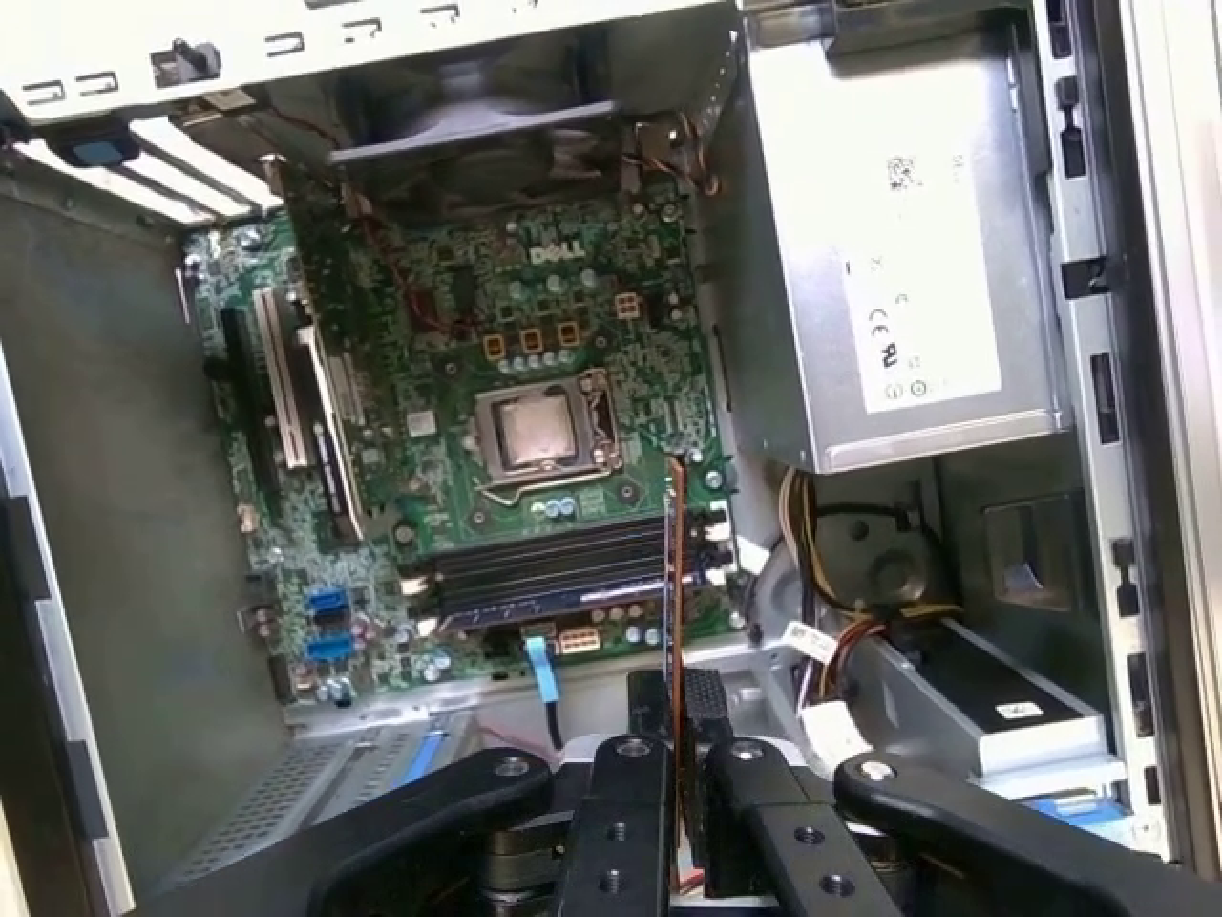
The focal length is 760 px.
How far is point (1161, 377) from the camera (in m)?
0.21
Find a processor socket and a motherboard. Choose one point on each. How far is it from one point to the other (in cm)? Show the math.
Processor socket: at (545, 430), depth ≈ 37.2 cm
Motherboard: at (461, 402), depth ≈ 37.6 cm
Difference across the image ≈ 4.5 cm
Depth difference = 37.6 − 37.2 = 0.4 cm
Distance = √(difference across the image² + depth difference²) = √(4.5² + 0.4²) = 4.5 cm
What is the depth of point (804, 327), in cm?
23.0
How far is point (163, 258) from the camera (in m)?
0.36
